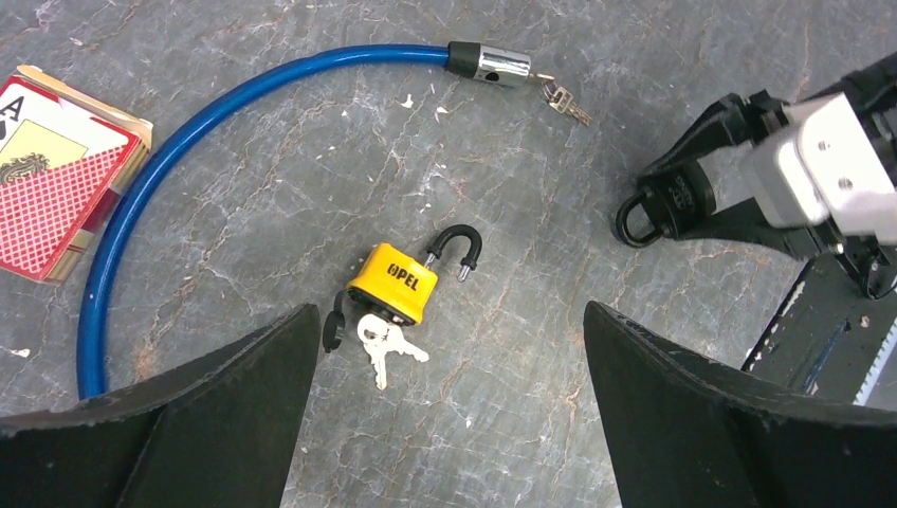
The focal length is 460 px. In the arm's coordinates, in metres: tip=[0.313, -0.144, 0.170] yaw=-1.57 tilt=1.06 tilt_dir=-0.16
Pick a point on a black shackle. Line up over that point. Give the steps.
Black shackle: pixel (459, 230)
Going straight down, the gripper lands at: (389, 320)
Error right in the picture ≈ 0.048 m
Error up in the picture ≈ 0.060 m
Picture right, in the arm's axes = (cos(yaw), sin(yaw)) = (cos(-1.57), sin(-1.57)) = (0.001, -1.000)
Picture up, in the arm's axes = (-sin(yaw), cos(yaw)) = (1.000, 0.001)
Move = error right × picture right + error up × picture up = 0.048 × (0.001, -1.000) + 0.060 × (1.000, 0.001) = (0.060, -0.048) m
Target = tip + move = (0.313, -0.144) + (0.060, -0.048) = (0.373, -0.192) m
Distance to move = √(0.060² + (-0.048)²) = 0.077 m
Already lined up (within 0.02 m)? 0.077 ≥ 0.02, so no
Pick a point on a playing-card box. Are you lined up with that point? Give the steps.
Playing-card box: pixel (73, 142)
Going straight down, the gripper lands at: (389, 320)
Error right in the picture ≈ -0.171 m
Error up in the picture ≈ 0.094 m
Picture right, in the arm's axes = (cos(yaw), sin(yaw)) = (cos(-1.57), sin(-1.57)) = (0.001, -1.000)
Picture up, in the arm's axes = (-sin(yaw), cos(yaw)) = (1.000, 0.001)
Move = error right × picture right + error up × picture up = -0.171 × (0.001, -1.000) + 0.094 × (1.000, 0.001) = (0.094, 0.171) m
Target = tip + move = (0.313, -0.144) + (0.094, 0.171) = (0.407, 0.027) m
Distance to move = √(0.094² + 0.171²) = 0.195 m
Lined up (within 0.02 m)? 0.195 ≥ 0.02, so no
